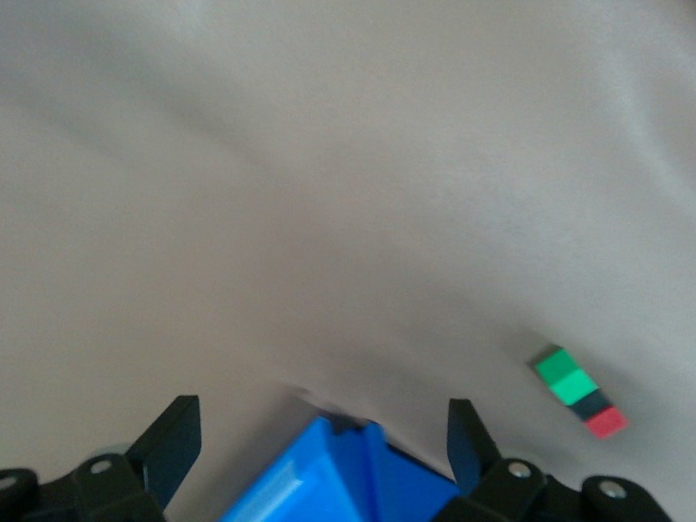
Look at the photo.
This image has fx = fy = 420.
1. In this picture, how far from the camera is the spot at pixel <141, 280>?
about 38.4cm
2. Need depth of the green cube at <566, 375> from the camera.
about 41.5cm
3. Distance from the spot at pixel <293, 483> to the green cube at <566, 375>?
about 28.5cm
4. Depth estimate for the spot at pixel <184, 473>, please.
about 13.9cm
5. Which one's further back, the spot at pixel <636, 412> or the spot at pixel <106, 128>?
the spot at pixel <636, 412>
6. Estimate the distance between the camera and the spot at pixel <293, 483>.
about 39.6cm
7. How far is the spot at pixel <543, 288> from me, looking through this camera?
about 40.4cm
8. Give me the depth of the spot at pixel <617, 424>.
about 44.0cm
